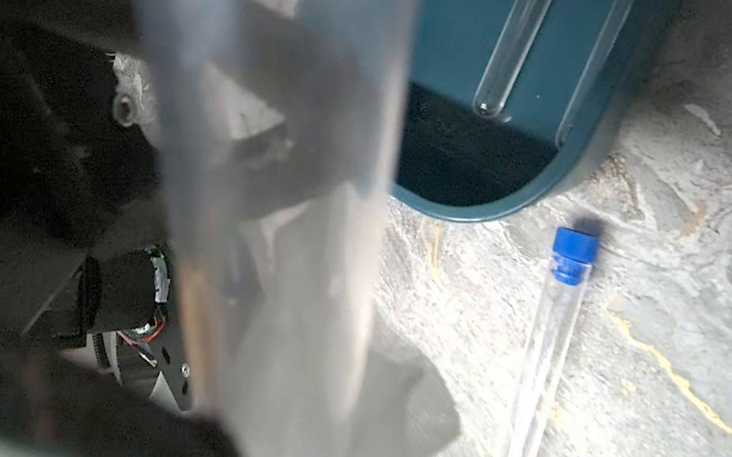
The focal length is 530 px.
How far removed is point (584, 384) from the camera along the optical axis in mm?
246

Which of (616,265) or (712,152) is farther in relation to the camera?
(616,265)

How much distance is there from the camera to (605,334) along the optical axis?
24.0cm

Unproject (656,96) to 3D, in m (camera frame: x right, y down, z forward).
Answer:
(0.112, -0.051, 0.224)

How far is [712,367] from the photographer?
219 mm

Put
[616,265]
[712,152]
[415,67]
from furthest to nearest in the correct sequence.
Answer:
[415,67]
[616,265]
[712,152]

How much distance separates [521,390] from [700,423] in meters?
0.063

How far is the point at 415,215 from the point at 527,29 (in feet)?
0.340

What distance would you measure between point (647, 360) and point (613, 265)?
3.4cm

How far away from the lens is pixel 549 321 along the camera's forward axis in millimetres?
252

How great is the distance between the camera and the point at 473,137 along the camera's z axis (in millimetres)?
268

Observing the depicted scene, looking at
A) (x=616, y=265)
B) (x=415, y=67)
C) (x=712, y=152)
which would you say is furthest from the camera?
(x=415, y=67)

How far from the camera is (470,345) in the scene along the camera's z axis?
0.276 metres

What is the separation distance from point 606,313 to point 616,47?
108mm

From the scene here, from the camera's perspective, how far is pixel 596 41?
0.763 feet

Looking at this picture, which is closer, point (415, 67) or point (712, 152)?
point (712, 152)

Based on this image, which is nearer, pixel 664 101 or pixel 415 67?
pixel 664 101

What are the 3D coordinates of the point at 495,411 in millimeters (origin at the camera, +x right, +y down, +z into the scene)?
(55, 74, 270)

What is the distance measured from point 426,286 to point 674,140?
0.416ft

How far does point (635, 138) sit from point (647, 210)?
27 mm

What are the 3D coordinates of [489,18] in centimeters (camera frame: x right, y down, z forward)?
(5.9, -9.8, 26.2)

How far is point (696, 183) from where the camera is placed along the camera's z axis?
0.717 ft

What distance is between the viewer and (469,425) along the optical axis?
10.96 inches
